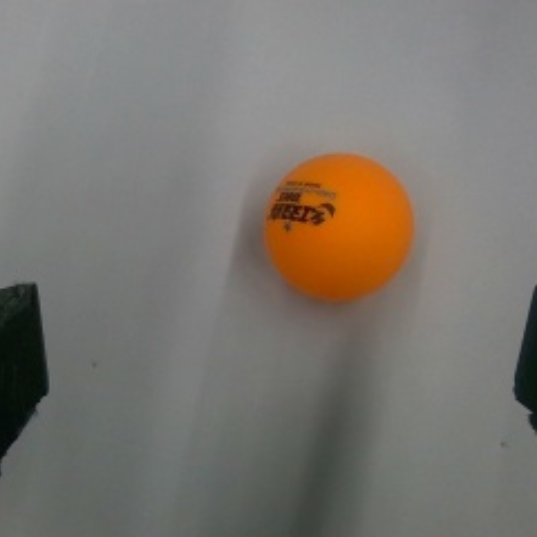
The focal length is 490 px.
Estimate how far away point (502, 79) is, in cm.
15.8
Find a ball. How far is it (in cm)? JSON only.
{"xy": [338, 227], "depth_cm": 11.8}
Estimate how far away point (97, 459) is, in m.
0.157
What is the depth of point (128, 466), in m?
0.156
